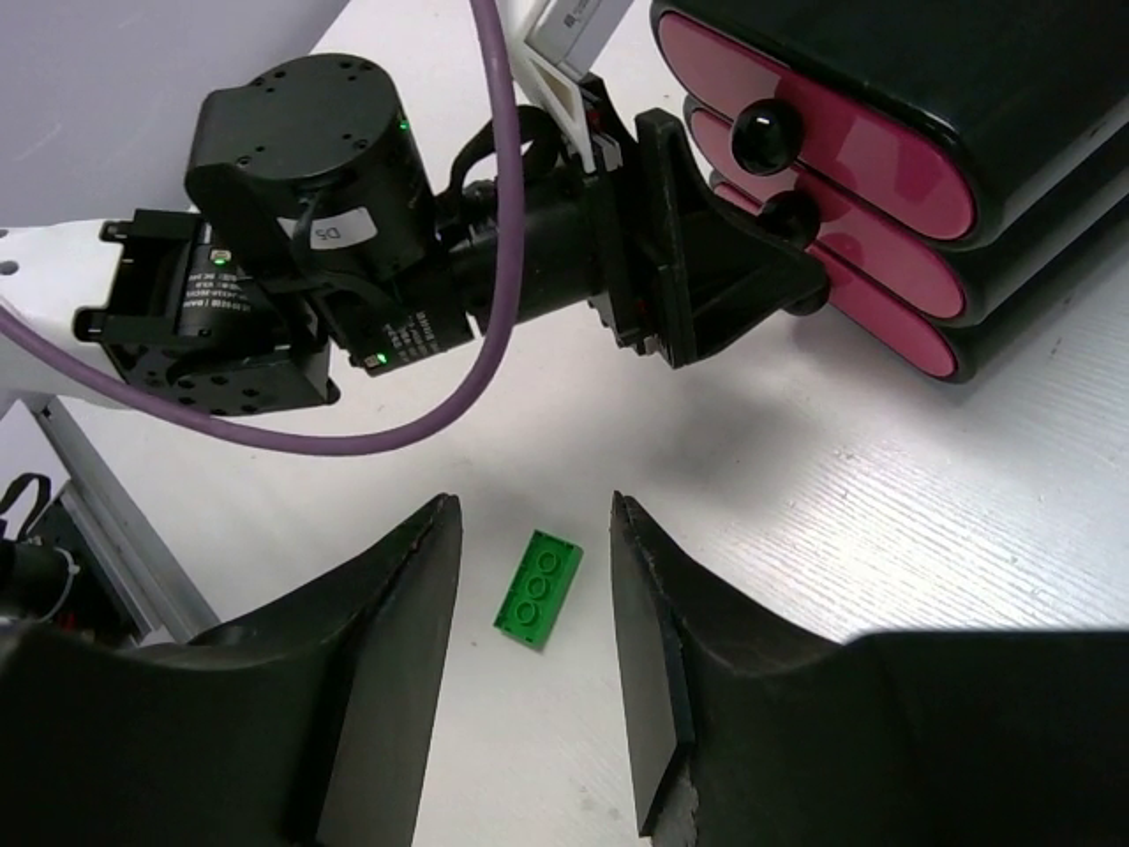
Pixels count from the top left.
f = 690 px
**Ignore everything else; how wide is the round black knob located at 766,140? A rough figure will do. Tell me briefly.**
About 29 mm, judging by the image.

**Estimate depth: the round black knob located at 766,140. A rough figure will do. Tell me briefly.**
288 mm from the camera.

